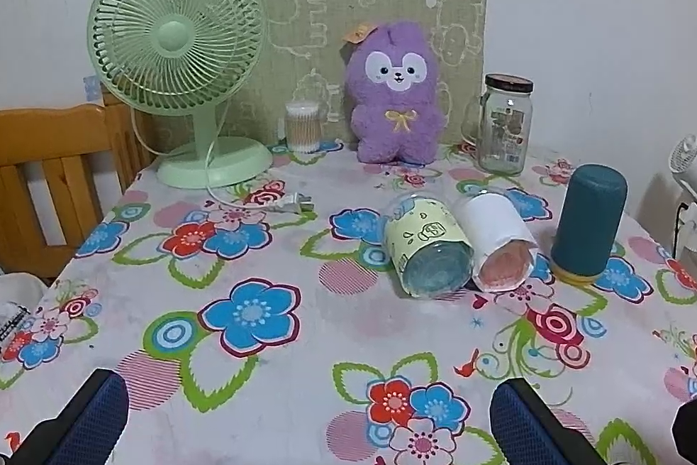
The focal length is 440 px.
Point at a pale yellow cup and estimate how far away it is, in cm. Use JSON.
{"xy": [428, 235], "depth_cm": 33.6}
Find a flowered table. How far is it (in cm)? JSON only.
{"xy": [274, 393], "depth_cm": 28.5}
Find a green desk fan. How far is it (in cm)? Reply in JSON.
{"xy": [183, 59], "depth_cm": 45.3}
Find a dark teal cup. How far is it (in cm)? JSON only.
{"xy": [588, 224], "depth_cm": 33.7}
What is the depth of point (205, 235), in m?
0.469
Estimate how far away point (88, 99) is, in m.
0.663
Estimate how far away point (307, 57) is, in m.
0.649
